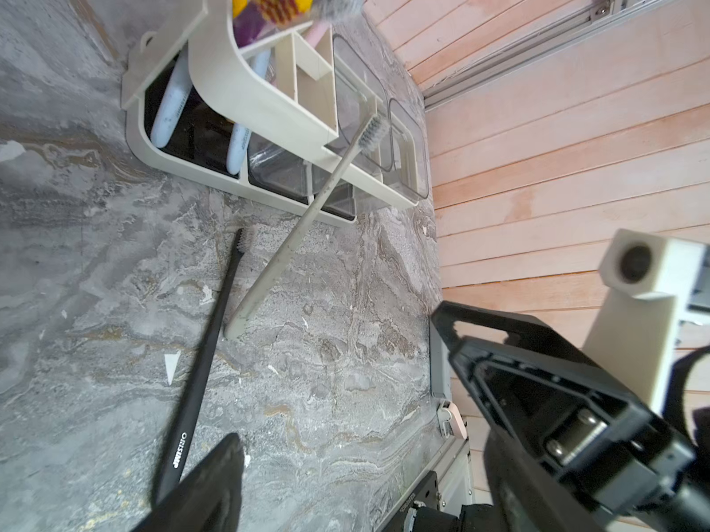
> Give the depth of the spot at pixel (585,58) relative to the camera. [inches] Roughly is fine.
I'd estimate 23 in.
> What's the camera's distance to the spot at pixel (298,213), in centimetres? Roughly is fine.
Maybe 30 cm.
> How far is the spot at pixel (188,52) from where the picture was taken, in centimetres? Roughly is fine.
Close to 16 cm.
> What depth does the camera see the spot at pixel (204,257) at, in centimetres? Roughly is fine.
Looks like 22 cm.
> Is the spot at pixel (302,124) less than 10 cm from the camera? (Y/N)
N.
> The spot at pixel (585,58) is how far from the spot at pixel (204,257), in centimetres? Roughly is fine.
Around 76 cm, point to point.
